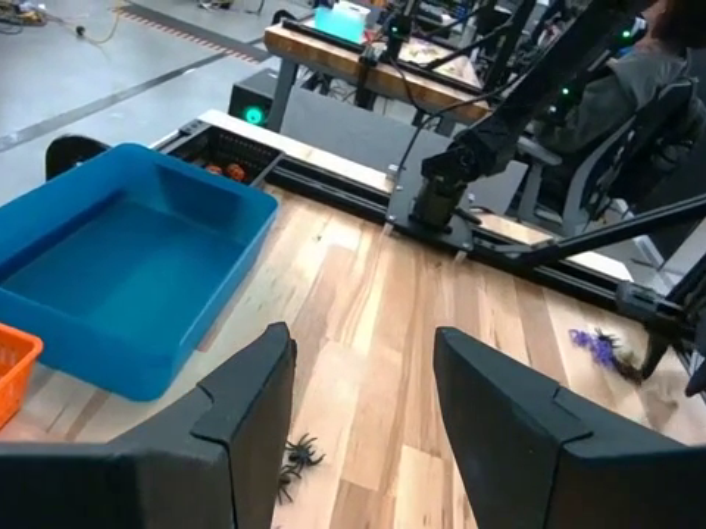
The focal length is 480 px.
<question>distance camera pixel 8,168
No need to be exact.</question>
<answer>1.9m.</answer>
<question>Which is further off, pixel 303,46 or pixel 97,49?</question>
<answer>Pixel 97,49.</answer>
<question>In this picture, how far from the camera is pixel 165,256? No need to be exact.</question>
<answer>0.5m.</answer>
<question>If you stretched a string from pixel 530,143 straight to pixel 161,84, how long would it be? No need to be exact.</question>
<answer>2.5m.</answer>
